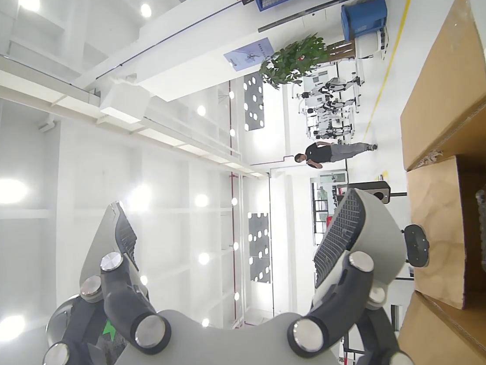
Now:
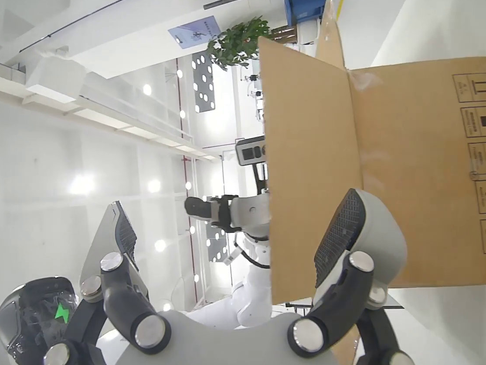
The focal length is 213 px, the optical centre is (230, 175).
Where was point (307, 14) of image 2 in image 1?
[367, 27]
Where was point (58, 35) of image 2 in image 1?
[128, 64]
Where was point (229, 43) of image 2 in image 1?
[283, 62]
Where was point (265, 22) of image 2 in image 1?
[320, 39]
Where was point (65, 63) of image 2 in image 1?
[133, 88]
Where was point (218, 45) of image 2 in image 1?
[271, 65]
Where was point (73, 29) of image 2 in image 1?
[141, 58]
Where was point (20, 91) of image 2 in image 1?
[95, 112]
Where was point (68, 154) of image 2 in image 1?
[130, 167]
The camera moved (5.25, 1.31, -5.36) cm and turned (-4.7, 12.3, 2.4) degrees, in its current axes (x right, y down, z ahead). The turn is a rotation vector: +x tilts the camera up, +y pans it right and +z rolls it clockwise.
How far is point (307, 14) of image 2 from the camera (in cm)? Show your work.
Same point in image 1: (367, 27)
Lens distortion: too large to triangulate
Depth by eye ~ 297.2 cm
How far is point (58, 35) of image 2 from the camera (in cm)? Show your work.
Same point in image 1: (128, 64)
Lens distortion: too large to triangulate
Depth by eye ~ 387.6 cm
